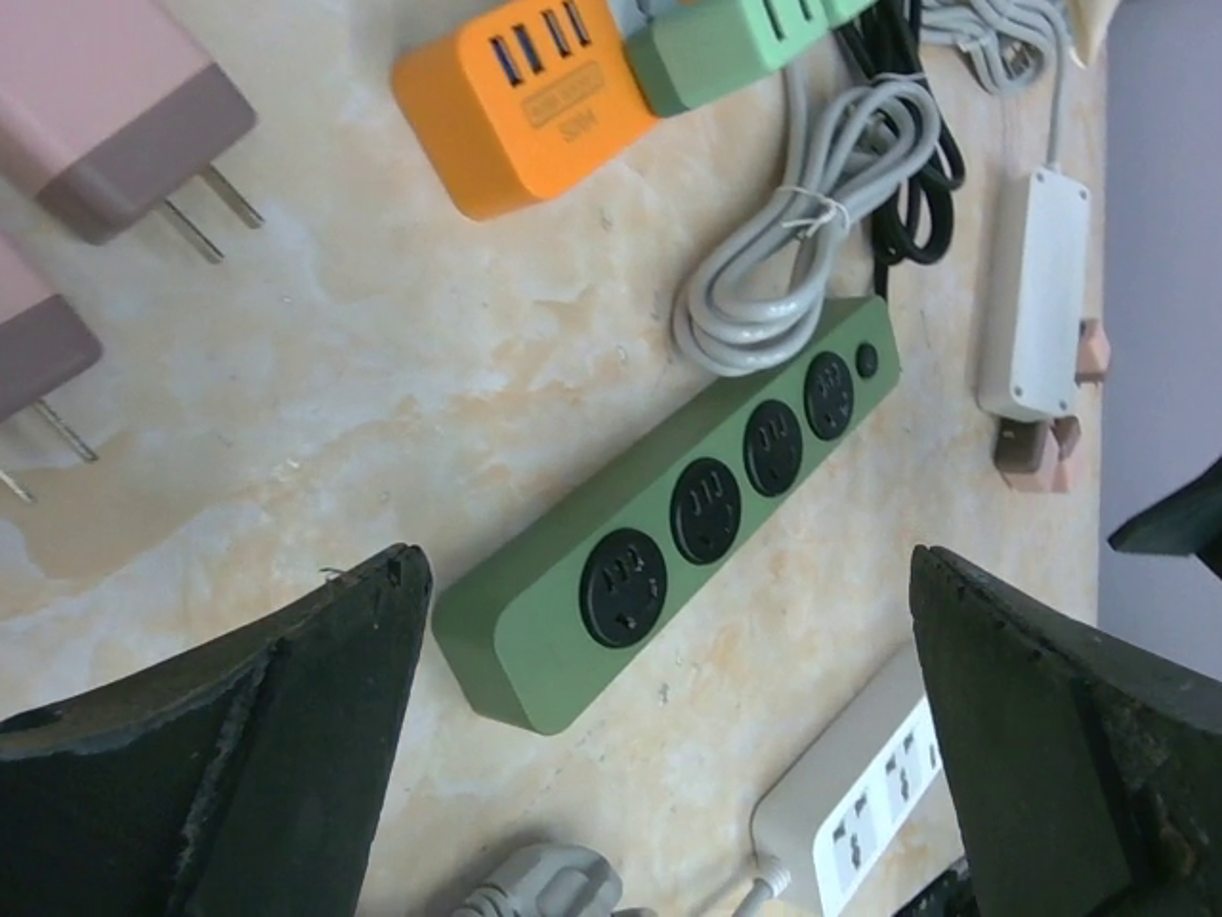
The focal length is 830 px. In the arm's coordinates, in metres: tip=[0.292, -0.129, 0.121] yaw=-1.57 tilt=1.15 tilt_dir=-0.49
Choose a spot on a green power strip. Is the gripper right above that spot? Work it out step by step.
Green power strip: at (554, 612)
Where the gripper would land: (377, 546)
Error right in the picture ≈ 0.041 m
Error up in the picture ≈ -0.019 m
Picture right, in the arm's axes = (cos(yaw), sin(yaw)) = (cos(-1.57), sin(-1.57)) = (0.001, -1.000)
Picture up, in the arm's axes = (-sin(yaw), cos(yaw)) = (1.000, 0.001)
Move = error right · picture right + error up · picture up = 0.041 · (0.001, -1.000) + (-0.019) · (1.000, 0.001) = (-0.019, -0.041) m
Goal = tip + move = (0.292, -0.129) + (-0.019, -0.041) = (0.273, -0.170) m
Distance to move = √((-0.019)² + (-0.041)²) = 0.045 m
Lined up (within 0.02 m)? 0.045 ≥ 0.02, so no
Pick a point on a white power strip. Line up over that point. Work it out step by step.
White power strip: at (829, 816)
Where the gripper would land: (377, 546)
Error right in the picture ≈ 0.195 m
Error up in the picture ≈ -0.118 m
Picture right, in the arm's axes = (cos(yaw), sin(yaw)) = (cos(-1.57), sin(-1.57)) = (0.001, -1.000)
Picture up, in the arm's axes = (-sin(yaw), cos(yaw)) = (1.000, 0.001)
Move = error right · picture right + error up · picture up = 0.195 · (0.001, -1.000) + (-0.118) · (1.000, 0.001) = (-0.118, -0.195) m
Goal = tip + move = (0.292, -0.129) + (-0.118, -0.195) = (0.174, -0.324) m
Distance to move = √((-0.118)² + (-0.195)²) = 0.228 m
Lined up already (within 0.02 m)? 0.228 ≥ 0.02, so no
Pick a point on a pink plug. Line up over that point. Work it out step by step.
Pink plug: at (77, 85)
Where the gripper would land: (377, 546)
Error right in the picture ≈ -0.079 m
Error up in the picture ≈ 0.087 m
Picture right, in the arm's axes = (cos(yaw), sin(yaw)) = (cos(-1.57), sin(-1.57)) = (0.001, -1.000)
Picture up, in the arm's axes = (-sin(yaw), cos(yaw)) = (1.000, 0.001)
Move = error right · picture right + error up · picture up = -0.079 · (0.001, -1.000) + 0.087 · (1.000, 0.001) = (0.087, 0.079) m
Goal = tip + move = (0.292, -0.129) + (0.087, 0.079) = (0.379, -0.050) m
Distance to move = √(0.087² + 0.079²) = 0.118 m
Lined up already (within 0.02 m)? 0.118 ≥ 0.02, so no
